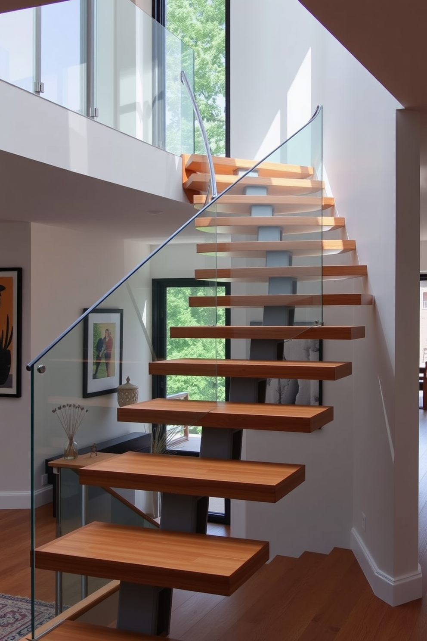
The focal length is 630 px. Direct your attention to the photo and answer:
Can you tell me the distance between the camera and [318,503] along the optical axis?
203 inches

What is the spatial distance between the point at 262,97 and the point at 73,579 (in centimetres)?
488

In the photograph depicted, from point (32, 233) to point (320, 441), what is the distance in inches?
135

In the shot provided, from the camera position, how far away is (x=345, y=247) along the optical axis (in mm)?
4629

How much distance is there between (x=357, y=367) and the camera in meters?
4.66

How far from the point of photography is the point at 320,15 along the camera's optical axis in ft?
7.38

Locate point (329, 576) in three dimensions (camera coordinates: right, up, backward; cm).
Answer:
(73, -159, -392)

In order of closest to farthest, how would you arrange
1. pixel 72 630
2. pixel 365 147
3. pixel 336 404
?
pixel 72 630, pixel 365 147, pixel 336 404

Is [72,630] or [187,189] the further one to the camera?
[187,189]

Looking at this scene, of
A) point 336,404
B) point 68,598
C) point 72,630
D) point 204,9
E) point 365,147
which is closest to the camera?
point 72,630

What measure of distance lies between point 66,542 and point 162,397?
2.91 ft

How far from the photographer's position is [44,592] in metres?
2.73

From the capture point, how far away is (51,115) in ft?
12.9

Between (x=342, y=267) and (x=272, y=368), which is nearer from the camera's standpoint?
(x=272, y=368)

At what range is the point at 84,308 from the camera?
22.7ft

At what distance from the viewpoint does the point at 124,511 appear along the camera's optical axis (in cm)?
322

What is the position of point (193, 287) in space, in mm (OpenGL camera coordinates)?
(-101, 167, -3182)

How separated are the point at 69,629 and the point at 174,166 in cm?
378

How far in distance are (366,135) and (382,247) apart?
910mm

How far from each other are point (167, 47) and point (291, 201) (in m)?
2.33

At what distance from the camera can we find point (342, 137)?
16.6 feet

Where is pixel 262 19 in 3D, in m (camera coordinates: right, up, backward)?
(0.49, 3.04, -6.35)

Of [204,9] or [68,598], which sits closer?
[68,598]
